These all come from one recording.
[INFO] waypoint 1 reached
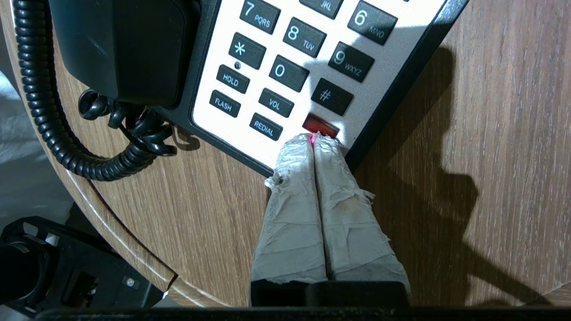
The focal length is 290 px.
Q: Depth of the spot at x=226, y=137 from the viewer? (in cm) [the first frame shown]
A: 14
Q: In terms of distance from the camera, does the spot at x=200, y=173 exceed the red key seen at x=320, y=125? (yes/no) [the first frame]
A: Yes
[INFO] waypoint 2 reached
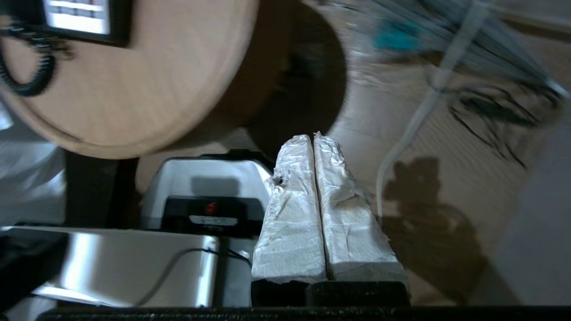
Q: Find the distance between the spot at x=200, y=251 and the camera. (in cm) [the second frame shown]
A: 49
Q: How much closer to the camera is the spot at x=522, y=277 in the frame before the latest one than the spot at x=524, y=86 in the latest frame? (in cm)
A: 56
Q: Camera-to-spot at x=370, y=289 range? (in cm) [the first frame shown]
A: 6
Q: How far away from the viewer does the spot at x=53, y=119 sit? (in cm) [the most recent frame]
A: 38
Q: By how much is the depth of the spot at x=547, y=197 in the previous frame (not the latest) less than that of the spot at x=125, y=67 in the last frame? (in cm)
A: 21
